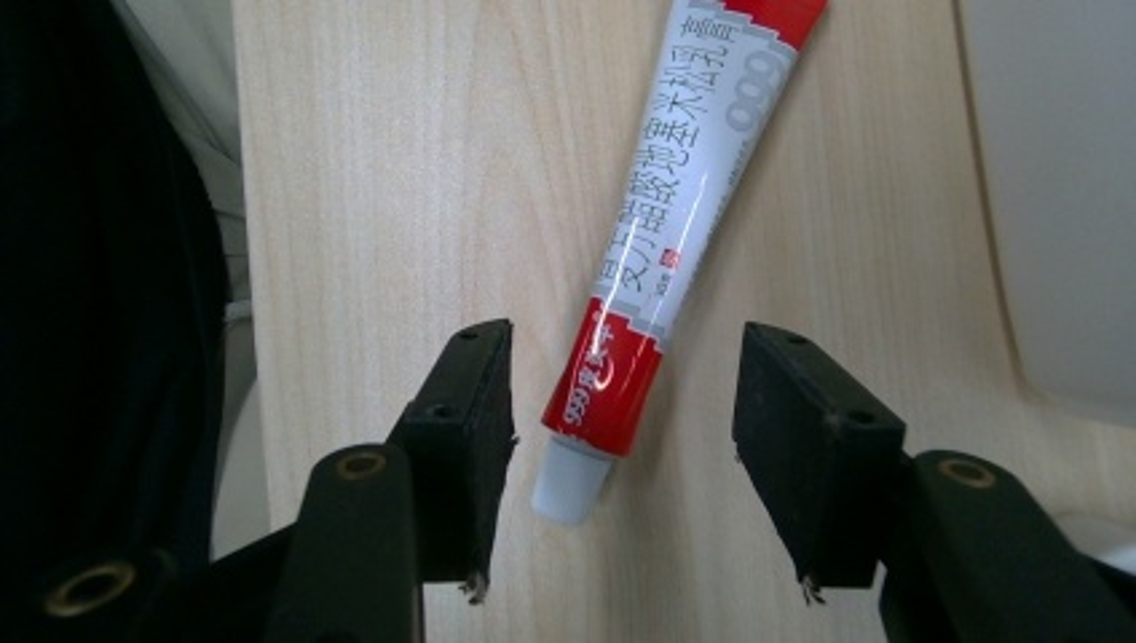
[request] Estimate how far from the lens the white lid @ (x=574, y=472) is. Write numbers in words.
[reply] Thirteen centimetres
